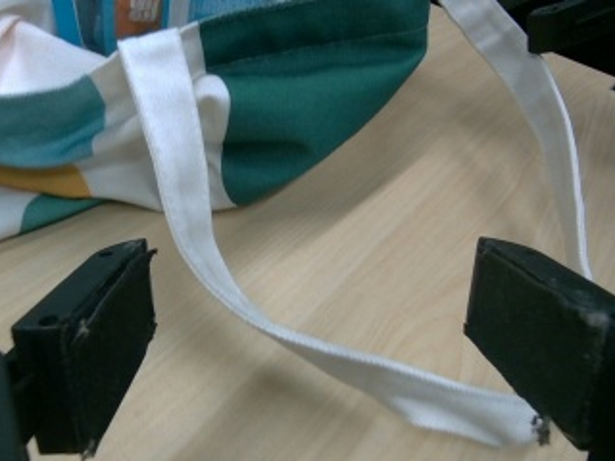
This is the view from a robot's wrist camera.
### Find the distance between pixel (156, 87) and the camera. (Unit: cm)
about 14.4 centimetres

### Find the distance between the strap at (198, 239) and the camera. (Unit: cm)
about 14.3 centimetres

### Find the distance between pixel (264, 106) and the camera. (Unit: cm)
about 17.2 centimetres

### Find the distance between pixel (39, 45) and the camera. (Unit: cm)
about 19.4 centimetres

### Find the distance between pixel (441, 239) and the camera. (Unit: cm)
about 23.0 centimetres

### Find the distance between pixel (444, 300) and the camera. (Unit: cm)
about 20.1 centimetres

